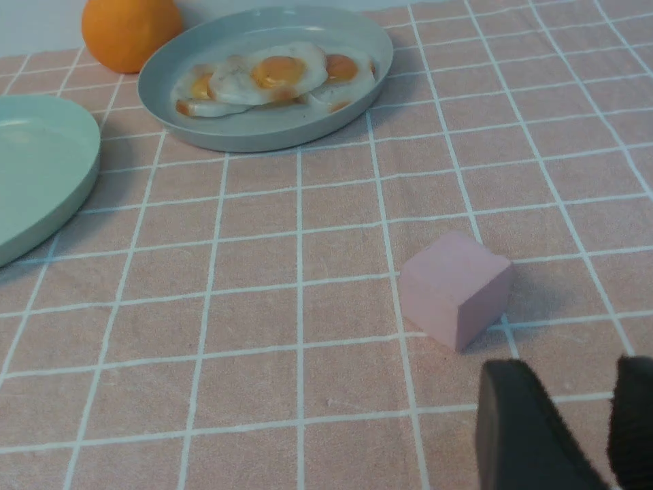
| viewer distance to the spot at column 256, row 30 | 52.8 cm |
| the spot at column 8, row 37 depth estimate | 55.6 cm |
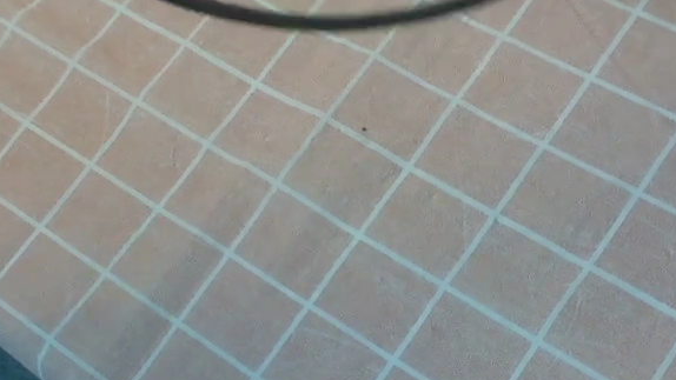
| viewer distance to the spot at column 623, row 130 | 48.3 cm |
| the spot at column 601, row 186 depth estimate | 47.4 cm |
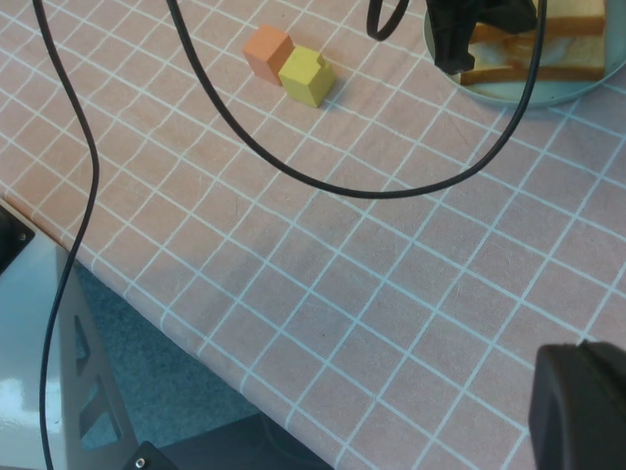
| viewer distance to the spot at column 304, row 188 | 53.2 cm |
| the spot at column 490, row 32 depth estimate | 49.0 cm |
